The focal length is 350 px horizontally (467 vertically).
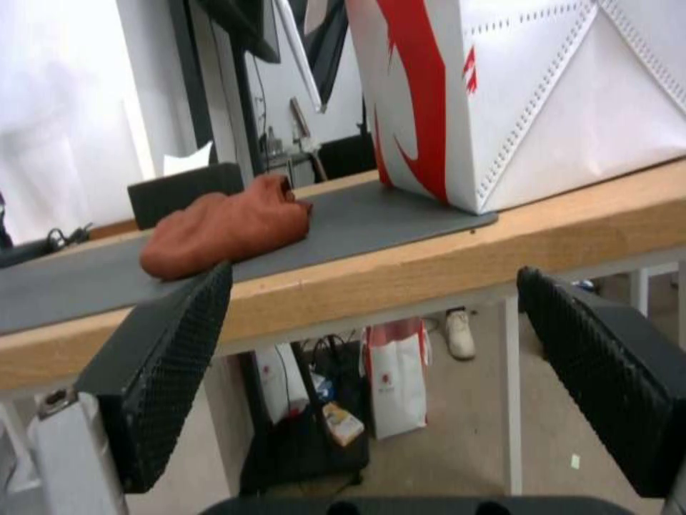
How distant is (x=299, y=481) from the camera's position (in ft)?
3.75

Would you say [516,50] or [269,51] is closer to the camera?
[516,50]

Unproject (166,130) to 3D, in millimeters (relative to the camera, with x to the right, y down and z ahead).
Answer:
(-486, -263, 952)

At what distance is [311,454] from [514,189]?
1098mm

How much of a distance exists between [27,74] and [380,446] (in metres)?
1.32

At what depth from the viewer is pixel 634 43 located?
24.1cm

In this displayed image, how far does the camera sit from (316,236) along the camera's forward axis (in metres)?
0.31

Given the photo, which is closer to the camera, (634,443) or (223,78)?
(634,443)

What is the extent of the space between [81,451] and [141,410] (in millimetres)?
11

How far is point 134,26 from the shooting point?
87.2cm

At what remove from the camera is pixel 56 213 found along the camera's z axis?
90.2 cm

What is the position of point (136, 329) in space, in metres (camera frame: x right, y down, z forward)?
(-0.049, 0.013, 0.082)

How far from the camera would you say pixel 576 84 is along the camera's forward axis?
0.796 ft

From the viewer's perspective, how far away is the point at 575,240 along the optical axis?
0.20 metres

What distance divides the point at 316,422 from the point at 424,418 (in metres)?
0.42

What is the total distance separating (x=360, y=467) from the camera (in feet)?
3.70

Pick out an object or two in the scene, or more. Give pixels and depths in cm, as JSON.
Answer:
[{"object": "towel", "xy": [229, 225], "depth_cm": 28.2}]

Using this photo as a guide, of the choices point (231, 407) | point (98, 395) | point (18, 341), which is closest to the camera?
point (98, 395)
